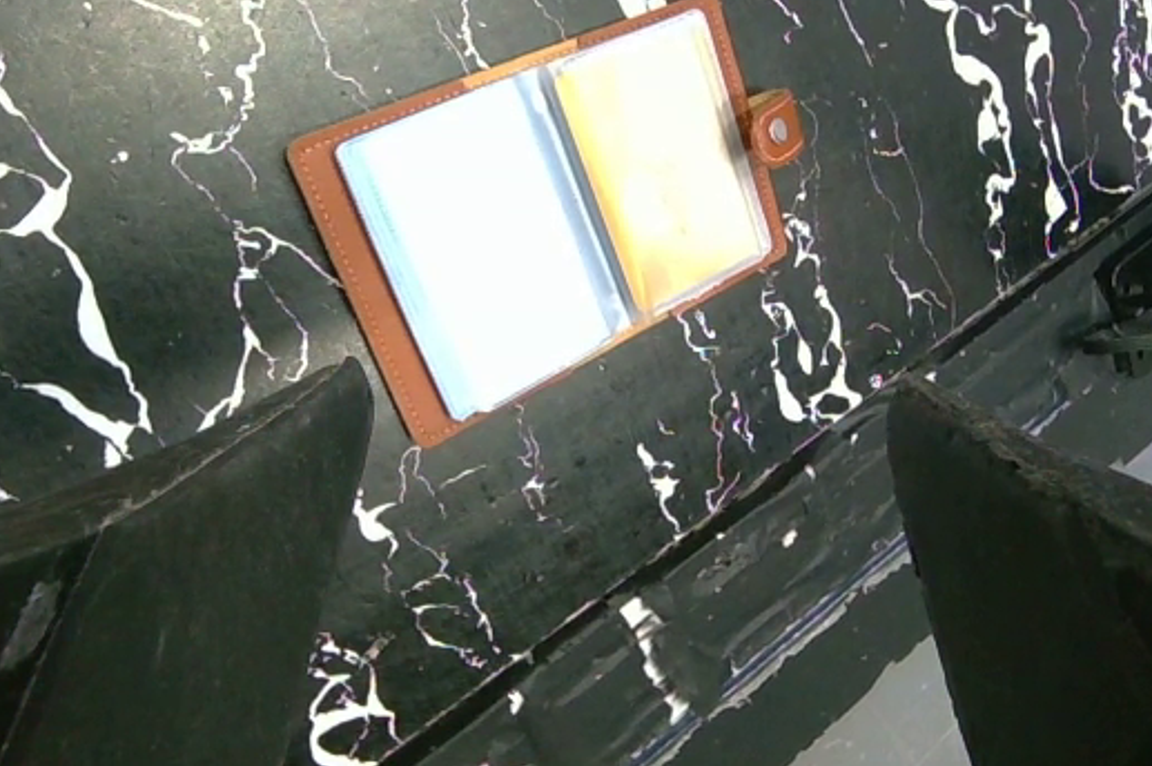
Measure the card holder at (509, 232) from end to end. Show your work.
Actual size: about 16.3 cm
Opposite edges: (351, 298), (791, 104)
Size in the image = sqrt((791 - 351)^2 + (298 - 104)^2) = 481 px
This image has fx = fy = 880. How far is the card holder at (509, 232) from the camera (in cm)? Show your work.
Distance from the camera = focal length * actual size / size in the image = 880 * 16.3 / 481 = 29.8 cm
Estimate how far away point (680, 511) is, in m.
0.337
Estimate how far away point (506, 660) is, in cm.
30.8
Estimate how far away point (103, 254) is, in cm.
23.4
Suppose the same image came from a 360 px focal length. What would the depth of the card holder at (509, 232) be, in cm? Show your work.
Distance from the camera = focal length * actual size / size in the image = 360 * 16.3 / 481 = 12.2 cm
